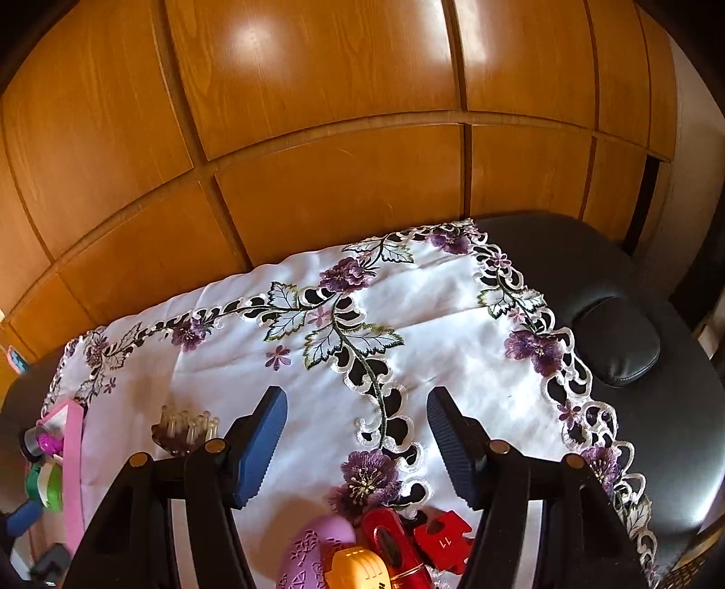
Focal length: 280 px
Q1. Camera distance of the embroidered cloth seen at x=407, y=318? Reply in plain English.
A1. Approximately 10.7 in.

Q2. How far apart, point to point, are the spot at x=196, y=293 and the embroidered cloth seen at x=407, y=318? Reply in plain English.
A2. Close to 12.0 in.

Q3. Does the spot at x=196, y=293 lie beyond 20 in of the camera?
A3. no

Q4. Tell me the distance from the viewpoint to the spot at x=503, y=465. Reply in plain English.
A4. Maybe 2.5 in.

